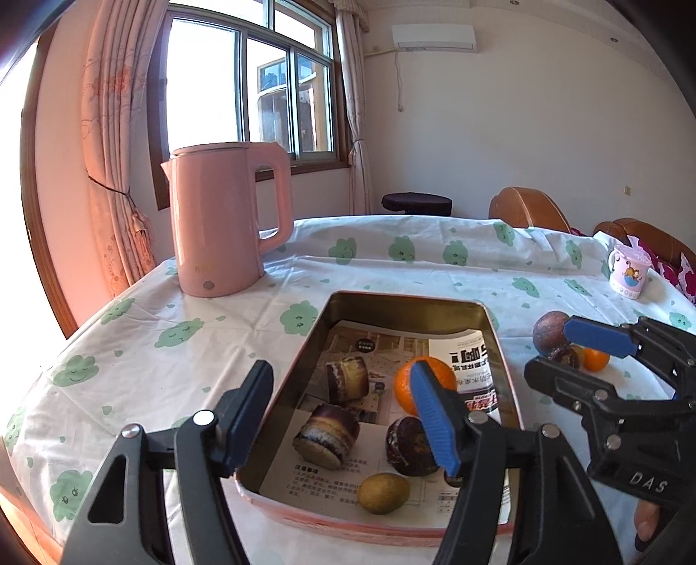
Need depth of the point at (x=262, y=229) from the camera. 141.4 centimetres
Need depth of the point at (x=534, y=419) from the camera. 15.3 centimetres
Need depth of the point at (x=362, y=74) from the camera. 176.1 centimetres
